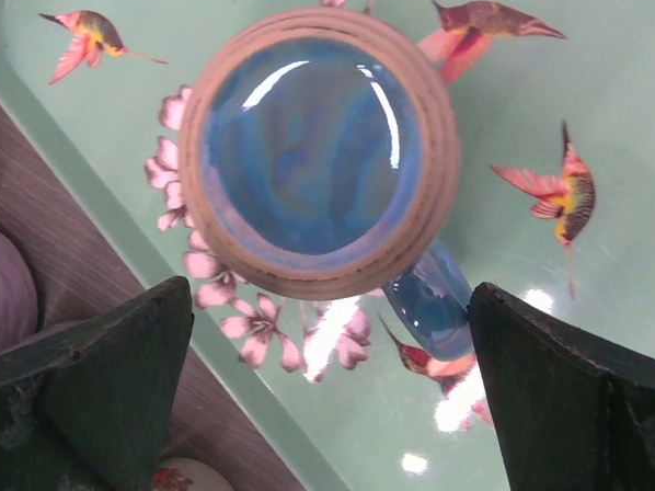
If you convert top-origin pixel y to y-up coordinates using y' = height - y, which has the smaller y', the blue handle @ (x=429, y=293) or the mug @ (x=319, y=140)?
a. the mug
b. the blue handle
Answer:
b. the blue handle
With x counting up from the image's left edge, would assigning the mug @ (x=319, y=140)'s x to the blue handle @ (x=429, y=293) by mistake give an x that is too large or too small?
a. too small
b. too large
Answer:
a. too small
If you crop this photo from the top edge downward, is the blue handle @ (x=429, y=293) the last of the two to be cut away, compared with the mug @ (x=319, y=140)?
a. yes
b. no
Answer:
a. yes
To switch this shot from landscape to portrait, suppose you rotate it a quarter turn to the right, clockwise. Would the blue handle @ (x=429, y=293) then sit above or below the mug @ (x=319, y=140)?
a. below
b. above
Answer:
a. below
